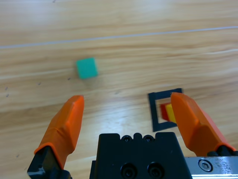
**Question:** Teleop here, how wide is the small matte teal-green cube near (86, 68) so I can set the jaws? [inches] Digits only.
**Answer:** 1.7

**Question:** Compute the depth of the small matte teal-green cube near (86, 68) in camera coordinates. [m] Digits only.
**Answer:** 0.315

